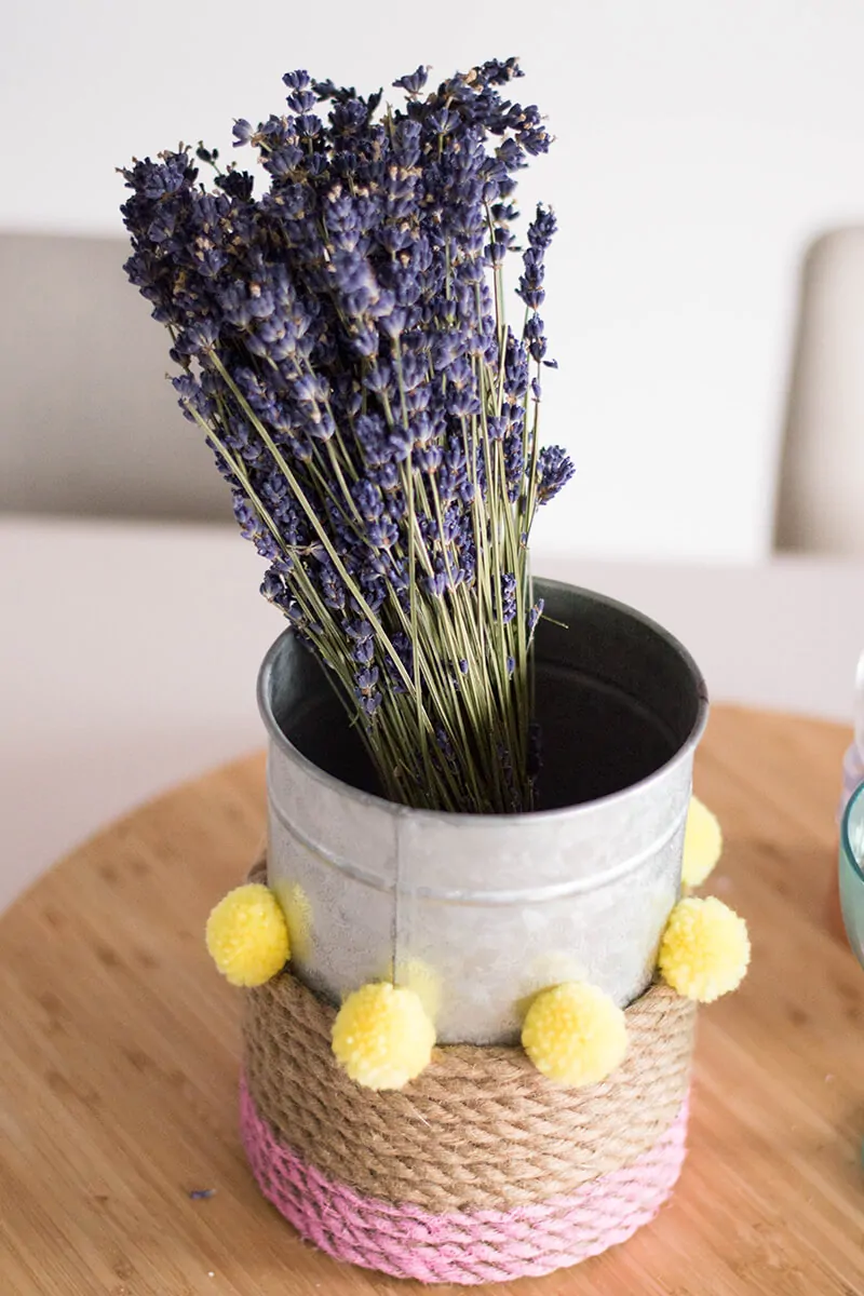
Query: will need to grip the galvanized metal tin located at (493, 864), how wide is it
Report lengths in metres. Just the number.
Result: 0.116
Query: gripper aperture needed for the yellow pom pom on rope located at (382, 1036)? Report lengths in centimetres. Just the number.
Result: 2.5
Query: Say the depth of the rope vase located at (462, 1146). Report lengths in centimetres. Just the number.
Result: 57.3
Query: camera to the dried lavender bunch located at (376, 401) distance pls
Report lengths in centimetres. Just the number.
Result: 53.4
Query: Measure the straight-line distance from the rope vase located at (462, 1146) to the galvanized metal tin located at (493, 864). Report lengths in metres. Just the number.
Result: 0.090
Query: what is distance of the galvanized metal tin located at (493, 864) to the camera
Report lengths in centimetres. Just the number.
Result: 52.9
